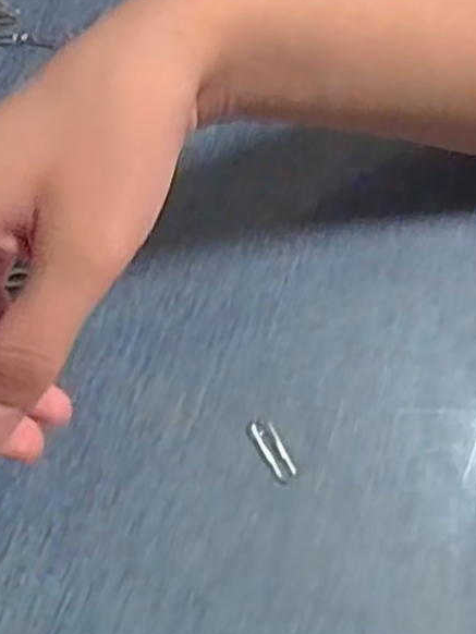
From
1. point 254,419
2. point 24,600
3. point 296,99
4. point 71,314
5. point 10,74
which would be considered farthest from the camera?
point 10,74

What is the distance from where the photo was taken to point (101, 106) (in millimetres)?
225

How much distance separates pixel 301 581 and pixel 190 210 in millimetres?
165

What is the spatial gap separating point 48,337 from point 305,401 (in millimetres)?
151

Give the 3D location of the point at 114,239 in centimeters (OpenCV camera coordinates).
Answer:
(-3.5, -2.2, 22.9)

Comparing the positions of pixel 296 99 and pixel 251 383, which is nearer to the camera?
pixel 296 99

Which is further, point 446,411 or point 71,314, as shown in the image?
point 446,411

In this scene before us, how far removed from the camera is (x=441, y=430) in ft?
1.136

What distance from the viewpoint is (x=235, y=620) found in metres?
0.315

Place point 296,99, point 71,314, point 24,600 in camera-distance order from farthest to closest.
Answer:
1. point 24,600
2. point 296,99
3. point 71,314

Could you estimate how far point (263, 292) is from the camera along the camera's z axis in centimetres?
36.8

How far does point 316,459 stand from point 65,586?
0.106 m

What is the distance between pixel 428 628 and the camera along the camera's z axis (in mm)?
316

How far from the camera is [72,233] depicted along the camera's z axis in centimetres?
22.4

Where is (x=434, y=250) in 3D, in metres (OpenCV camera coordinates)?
(0.093, -0.032, 0.381)

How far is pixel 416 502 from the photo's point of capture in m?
0.334

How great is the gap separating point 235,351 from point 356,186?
106mm

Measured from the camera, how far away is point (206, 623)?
0.314m

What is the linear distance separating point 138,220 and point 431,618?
0.190 metres

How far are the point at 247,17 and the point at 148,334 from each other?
0.157m

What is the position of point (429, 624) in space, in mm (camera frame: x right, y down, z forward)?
(71, 111, 317)

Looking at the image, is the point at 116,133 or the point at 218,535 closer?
the point at 116,133

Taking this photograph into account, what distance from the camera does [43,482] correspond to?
329 millimetres
